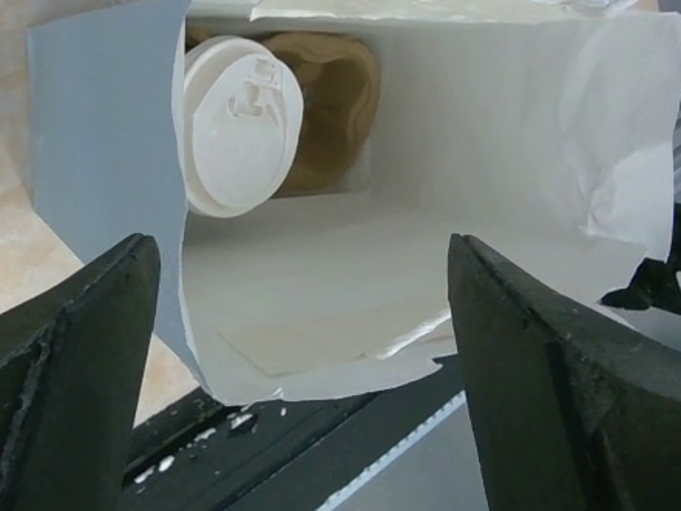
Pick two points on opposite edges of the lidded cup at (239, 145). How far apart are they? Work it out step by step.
Actual span ≈ 8.8 cm
Endpoints: (235, 216), (247, 38)
Apparent span = √((247 - 235)² + (216 - 38)²) = 178 px
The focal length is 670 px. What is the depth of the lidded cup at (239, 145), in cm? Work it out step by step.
Depth = focal length · actual span / apparent span = 670 · 8.8 / 178 = 33.1 cm
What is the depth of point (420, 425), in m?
0.583
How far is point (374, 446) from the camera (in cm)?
55.7
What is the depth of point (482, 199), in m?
0.373
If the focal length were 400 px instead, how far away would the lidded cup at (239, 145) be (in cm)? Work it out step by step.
Depth = focal length · actual span / apparent span = 400 · 8.8 / 178 = 19.8 cm
